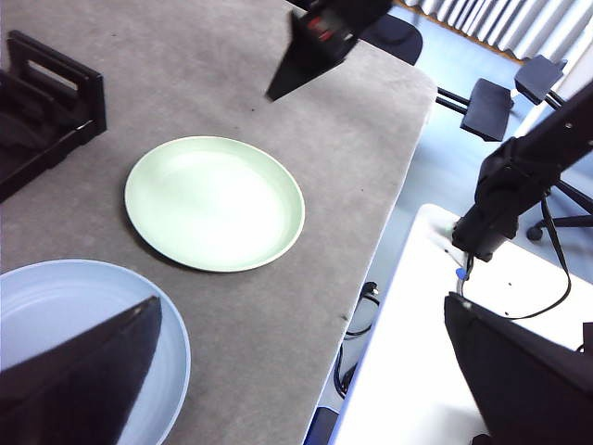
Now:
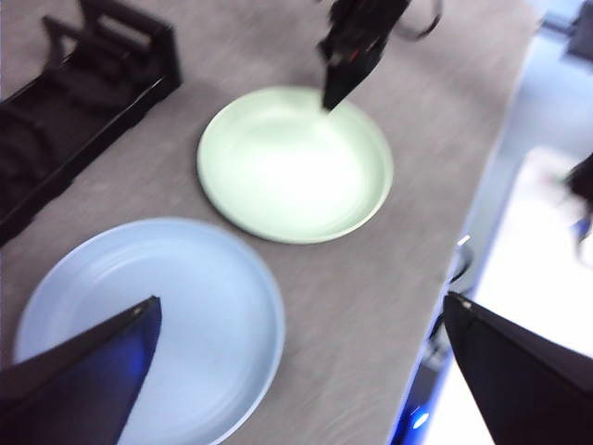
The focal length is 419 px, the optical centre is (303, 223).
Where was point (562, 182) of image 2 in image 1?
[448, 233]
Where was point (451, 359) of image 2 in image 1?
[351, 393]
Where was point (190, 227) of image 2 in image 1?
[103, 267]
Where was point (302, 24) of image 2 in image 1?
[228, 84]
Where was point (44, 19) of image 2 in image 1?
out of view
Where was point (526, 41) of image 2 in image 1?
[426, 111]
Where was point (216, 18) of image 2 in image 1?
[145, 71]
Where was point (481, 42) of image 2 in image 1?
[385, 112]
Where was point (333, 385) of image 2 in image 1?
[238, 422]
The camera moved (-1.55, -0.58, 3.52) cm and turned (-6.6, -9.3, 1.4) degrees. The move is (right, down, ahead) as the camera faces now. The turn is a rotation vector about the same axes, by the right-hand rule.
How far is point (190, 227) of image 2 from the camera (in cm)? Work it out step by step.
In image 1: (103, 267)
Lens distortion: small
Corrected for the turn = (103, 267) rotated by (6.6, 9.3, -1.4) degrees = (183, 221)
Disparity in x = 183 - 190 = -7 px, too small to triangulate
Depth ~ 38.6 cm
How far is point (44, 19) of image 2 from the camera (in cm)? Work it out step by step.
In image 1: out of view, so can't triangulate
Depth ~ 42.8 cm
